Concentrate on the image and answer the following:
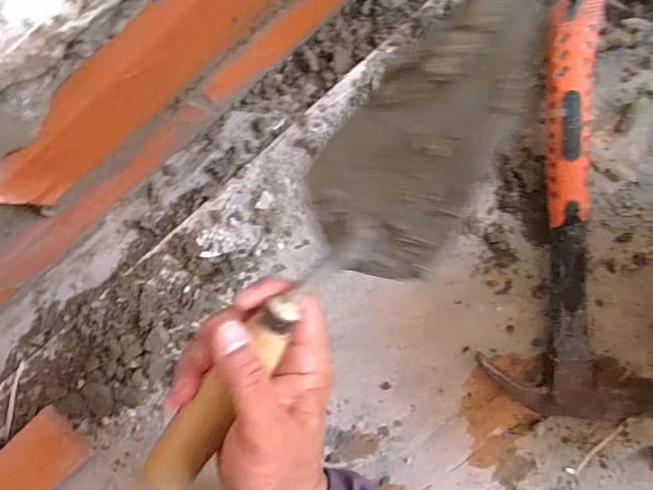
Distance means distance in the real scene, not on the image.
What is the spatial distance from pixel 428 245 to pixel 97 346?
32.8 centimetres

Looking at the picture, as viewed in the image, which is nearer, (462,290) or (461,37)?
(461,37)

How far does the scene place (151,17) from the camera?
28.4cm

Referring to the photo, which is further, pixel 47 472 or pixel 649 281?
pixel 47 472

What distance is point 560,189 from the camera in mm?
346

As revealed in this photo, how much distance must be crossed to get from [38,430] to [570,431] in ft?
1.48

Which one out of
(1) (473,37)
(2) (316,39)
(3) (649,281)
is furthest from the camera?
(2) (316,39)

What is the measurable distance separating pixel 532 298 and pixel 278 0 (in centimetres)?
29.1

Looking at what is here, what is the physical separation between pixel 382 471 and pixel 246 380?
0.767ft

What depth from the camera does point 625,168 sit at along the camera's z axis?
1.187ft

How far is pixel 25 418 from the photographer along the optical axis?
0.45 meters

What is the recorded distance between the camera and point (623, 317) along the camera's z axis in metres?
0.37

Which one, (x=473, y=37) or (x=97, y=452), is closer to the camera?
(x=473, y=37)

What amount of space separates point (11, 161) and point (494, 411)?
1.268 feet

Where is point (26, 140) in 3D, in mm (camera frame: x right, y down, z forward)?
(-177, -62, 293)

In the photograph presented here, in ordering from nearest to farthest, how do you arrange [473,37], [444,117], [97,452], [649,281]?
1. [473,37]
2. [444,117]
3. [649,281]
4. [97,452]

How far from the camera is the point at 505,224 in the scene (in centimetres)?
38.1

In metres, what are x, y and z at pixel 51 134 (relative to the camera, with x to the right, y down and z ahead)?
(-0.165, -0.067, 0.296)

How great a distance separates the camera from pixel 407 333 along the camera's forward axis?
15.64 inches

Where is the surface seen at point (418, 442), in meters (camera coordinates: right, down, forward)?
(0.078, 0.164, 0.400)

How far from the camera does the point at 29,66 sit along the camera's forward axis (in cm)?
28.6

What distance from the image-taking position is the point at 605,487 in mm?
379

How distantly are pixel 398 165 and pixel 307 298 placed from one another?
0.09 metres
